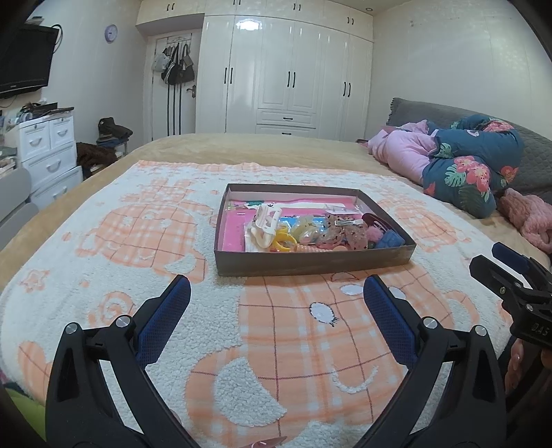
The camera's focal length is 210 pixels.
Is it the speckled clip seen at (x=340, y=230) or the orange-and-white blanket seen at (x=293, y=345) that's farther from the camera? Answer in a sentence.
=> The speckled clip, it's more distant.
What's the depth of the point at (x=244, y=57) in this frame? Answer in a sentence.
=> It's 207 centimetres away.
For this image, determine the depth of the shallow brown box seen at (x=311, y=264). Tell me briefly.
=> 26 centimetres.
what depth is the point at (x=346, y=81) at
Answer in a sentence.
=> It's about 238 centimetres away.
